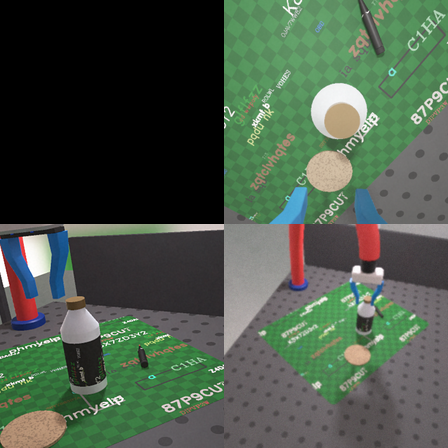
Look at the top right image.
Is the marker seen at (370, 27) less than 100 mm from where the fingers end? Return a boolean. false
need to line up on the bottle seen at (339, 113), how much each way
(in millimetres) right by 7 and up by 65
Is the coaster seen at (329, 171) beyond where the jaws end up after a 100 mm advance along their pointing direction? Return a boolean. true
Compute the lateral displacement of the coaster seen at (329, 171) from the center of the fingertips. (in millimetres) left by 8
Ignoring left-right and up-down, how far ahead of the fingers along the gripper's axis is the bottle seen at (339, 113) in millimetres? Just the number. 21
